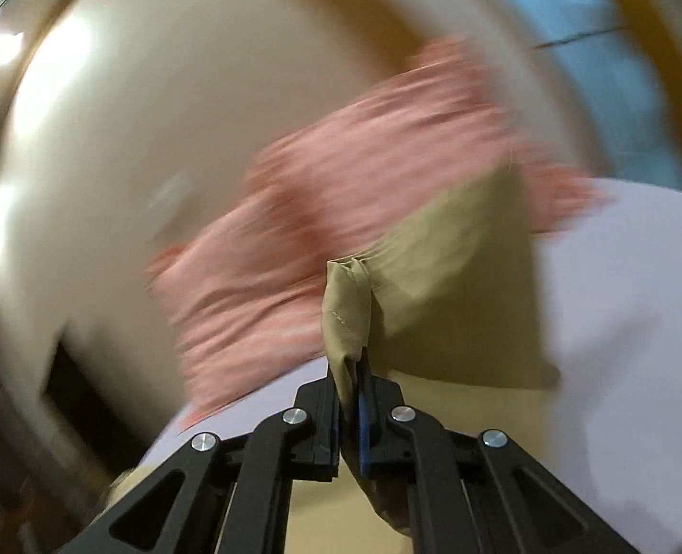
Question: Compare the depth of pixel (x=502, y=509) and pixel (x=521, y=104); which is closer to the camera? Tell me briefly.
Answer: Going with pixel (x=502, y=509).

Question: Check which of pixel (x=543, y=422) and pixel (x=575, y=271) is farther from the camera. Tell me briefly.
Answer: Probably pixel (x=575, y=271).

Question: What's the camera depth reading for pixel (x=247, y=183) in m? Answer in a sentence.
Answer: It's 0.612 m away.

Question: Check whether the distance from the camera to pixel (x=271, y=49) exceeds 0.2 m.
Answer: Yes.

